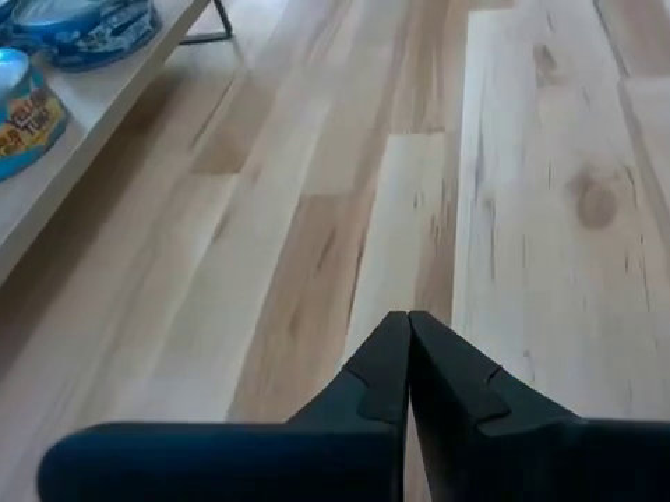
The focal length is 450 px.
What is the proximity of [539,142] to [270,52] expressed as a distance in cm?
23.4

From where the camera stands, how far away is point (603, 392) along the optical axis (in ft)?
0.516

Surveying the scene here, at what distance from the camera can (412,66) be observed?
1.032 ft

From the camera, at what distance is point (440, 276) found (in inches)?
8.05

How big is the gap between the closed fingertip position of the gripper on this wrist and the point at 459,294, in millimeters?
96

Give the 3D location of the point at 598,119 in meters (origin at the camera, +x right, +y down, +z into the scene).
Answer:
(0.147, -0.074, 0.242)

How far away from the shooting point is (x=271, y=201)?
26.3 cm

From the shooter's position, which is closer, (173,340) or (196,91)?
(173,340)

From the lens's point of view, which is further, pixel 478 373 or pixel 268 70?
pixel 268 70

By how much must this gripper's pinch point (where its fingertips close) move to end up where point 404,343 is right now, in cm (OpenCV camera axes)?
(-0.6, -0.3, -2.4)

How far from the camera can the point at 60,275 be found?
0.265m

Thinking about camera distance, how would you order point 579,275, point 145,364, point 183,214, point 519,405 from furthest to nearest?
point 183,214 > point 145,364 > point 579,275 > point 519,405

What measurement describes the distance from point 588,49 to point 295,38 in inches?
8.83

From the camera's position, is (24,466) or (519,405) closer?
(519,405)

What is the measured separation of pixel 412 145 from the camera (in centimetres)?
26.4

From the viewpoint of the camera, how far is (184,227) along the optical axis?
26.6 centimetres

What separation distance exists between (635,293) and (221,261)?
196mm

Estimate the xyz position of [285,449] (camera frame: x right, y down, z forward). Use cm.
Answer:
(-0.4, 1.5, 3.5)

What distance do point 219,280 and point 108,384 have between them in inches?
2.67

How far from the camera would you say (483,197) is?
22.7cm

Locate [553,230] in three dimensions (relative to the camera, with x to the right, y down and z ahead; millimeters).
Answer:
(103, -10, 205)

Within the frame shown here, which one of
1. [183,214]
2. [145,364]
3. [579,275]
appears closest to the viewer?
[579,275]

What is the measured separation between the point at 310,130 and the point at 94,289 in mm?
157

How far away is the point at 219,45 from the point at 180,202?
0.629ft

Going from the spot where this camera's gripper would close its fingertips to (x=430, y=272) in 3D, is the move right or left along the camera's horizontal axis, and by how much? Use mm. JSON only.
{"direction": "right", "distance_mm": 26}

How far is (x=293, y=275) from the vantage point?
226 mm

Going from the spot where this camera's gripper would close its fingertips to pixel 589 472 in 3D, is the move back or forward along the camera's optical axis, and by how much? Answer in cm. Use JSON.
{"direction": "back", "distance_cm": 7.4}
